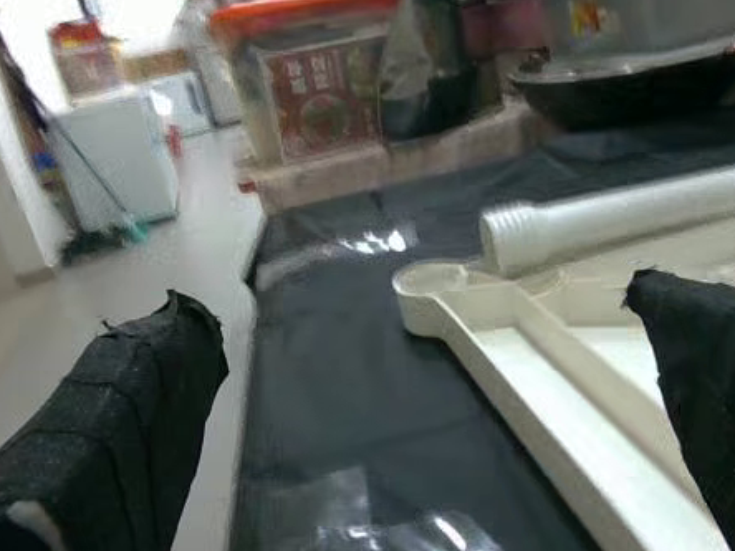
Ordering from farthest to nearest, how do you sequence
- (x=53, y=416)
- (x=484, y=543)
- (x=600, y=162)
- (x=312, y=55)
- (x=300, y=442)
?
(x=312, y=55) → (x=600, y=162) → (x=300, y=442) → (x=484, y=543) → (x=53, y=416)

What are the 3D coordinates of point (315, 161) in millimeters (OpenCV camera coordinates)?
(-96, -210, 1235)

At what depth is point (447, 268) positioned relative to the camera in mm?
544

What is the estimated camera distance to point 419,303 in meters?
0.51

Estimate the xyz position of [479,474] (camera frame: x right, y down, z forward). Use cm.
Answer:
(6.0, 10.6, 36.5)

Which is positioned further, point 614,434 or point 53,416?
point 614,434

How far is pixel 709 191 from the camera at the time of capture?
0.52m

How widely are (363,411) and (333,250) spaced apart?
30.9cm

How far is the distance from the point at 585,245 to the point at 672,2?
55.7 cm

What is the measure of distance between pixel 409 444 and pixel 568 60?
2.812ft

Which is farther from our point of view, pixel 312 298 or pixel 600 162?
pixel 600 162

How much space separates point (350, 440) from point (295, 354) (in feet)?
0.43

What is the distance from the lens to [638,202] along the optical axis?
52.0 centimetres

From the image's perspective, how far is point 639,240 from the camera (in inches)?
20.33

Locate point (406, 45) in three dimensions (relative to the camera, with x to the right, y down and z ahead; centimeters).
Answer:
(7.0, -41.9, 120.7)

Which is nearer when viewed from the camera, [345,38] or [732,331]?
[732,331]

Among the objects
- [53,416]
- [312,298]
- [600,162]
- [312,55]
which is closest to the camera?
[53,416]

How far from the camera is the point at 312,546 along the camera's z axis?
1.131ft

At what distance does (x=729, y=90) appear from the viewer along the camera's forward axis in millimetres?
960

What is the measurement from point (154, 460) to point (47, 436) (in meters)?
0.01

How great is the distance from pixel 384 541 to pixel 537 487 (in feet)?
0.27

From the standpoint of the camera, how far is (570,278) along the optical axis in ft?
1.58

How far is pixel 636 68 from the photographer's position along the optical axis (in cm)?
89.6
